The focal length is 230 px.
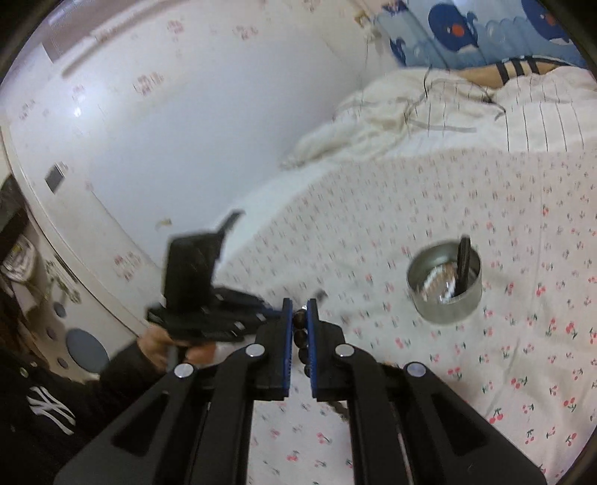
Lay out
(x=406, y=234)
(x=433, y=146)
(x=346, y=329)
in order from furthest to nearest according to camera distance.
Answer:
(x=433, y=146) → (x=406, y=234) → (x=346, y=329)

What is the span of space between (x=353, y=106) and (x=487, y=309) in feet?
2.851

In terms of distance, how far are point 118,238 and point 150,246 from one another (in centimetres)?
14.6

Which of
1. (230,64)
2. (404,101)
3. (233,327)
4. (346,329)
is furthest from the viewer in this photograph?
(230,64)

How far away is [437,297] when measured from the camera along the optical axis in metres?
0.254

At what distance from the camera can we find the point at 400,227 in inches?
15.37

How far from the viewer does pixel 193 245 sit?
7.81 inches

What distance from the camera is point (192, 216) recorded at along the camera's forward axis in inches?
30.60

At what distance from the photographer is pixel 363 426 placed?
0.043 m

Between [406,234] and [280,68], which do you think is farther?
[280,68]

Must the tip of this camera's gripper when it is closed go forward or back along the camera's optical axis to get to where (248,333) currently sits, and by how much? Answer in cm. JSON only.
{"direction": "forward", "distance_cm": 7.8}

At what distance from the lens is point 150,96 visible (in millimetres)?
608

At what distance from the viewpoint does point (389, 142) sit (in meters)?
0.696

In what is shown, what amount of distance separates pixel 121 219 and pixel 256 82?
0.776 metres

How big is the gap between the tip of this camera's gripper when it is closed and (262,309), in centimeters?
13.8

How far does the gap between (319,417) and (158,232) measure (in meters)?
0.791

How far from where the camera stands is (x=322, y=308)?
0.388 m

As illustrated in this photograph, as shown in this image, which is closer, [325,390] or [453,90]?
[325,390]

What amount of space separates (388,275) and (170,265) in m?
0.300

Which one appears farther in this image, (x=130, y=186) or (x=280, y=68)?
(x=280, y=68)

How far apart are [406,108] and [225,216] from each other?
2.468ft

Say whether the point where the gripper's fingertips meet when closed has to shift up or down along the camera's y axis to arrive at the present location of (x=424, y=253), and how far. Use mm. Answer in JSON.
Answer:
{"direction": "up", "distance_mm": 33}

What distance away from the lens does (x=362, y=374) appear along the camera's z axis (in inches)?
2.50

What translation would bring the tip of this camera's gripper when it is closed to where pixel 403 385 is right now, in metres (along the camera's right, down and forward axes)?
(0.033, 0.008, -0.069)

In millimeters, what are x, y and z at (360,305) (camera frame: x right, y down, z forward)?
(93, 83, 335)

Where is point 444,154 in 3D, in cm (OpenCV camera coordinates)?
(35.9, -23.7, 44.8)

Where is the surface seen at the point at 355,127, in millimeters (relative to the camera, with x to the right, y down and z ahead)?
(202, -447, 729)
